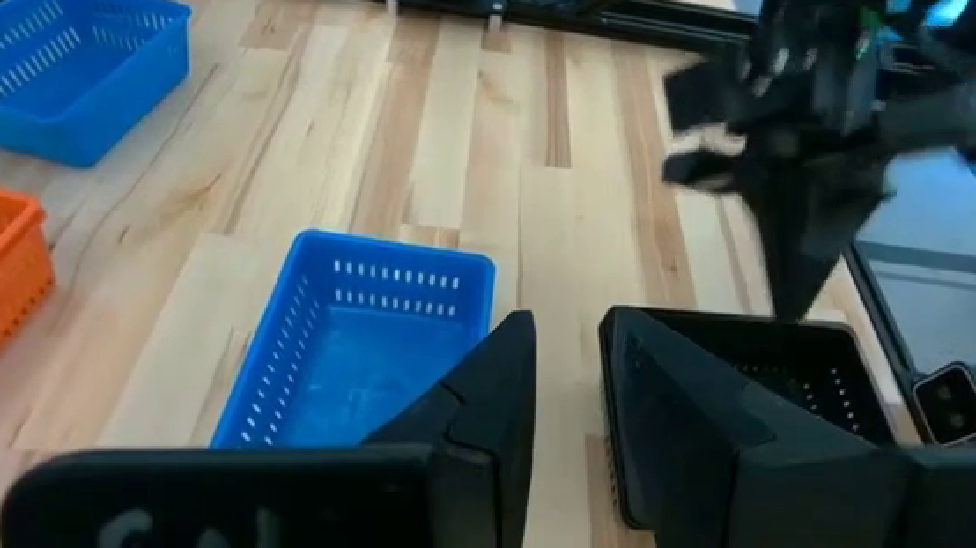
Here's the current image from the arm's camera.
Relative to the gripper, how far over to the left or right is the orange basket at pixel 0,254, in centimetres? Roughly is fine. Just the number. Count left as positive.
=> +27
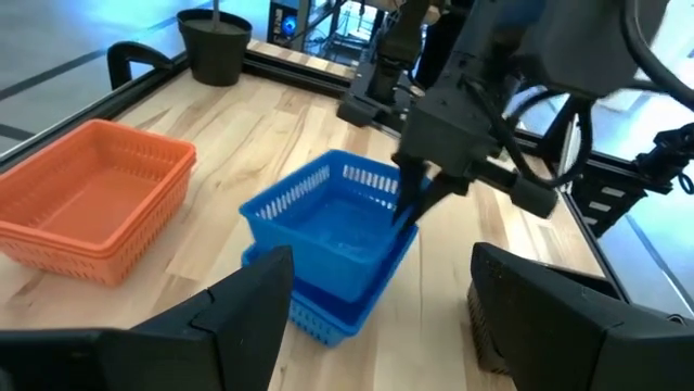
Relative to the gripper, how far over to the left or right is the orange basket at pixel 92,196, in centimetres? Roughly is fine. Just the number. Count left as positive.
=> +28
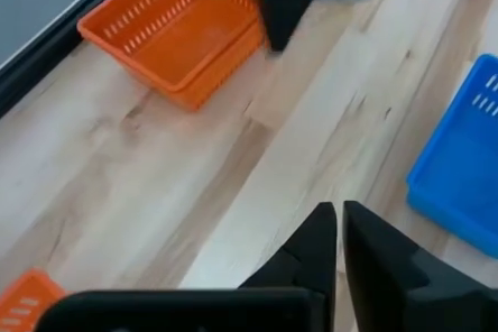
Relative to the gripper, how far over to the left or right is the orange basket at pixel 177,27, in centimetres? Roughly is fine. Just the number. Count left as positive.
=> +14
